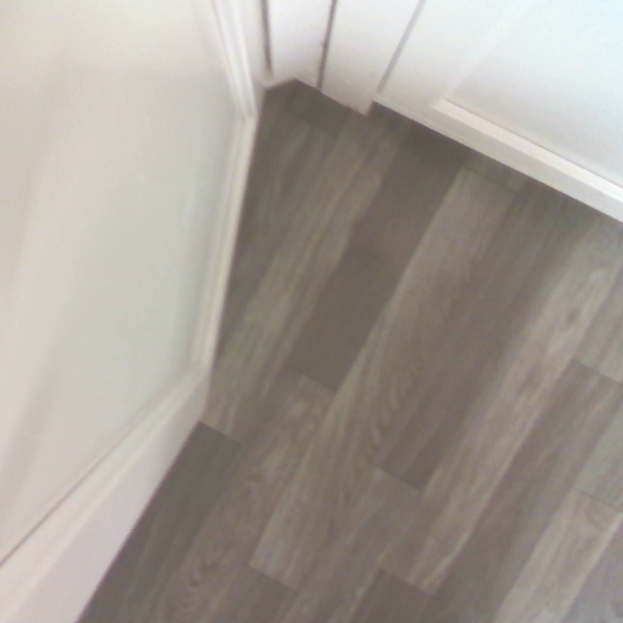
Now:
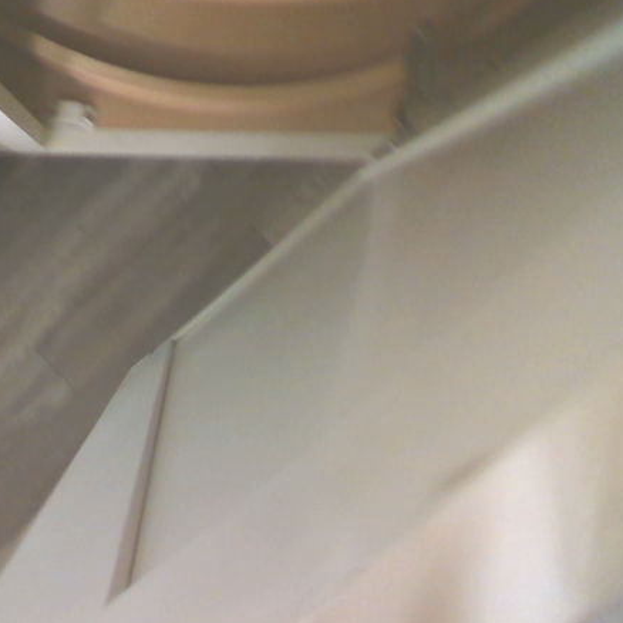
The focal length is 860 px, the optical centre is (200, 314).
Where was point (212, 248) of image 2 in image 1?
hidden
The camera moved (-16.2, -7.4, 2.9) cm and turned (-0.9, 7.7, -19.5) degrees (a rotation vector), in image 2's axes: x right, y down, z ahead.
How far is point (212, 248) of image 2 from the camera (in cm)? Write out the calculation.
In image 1: hidden, so can't triangulate
Estimated depth ~ 87.1 cm
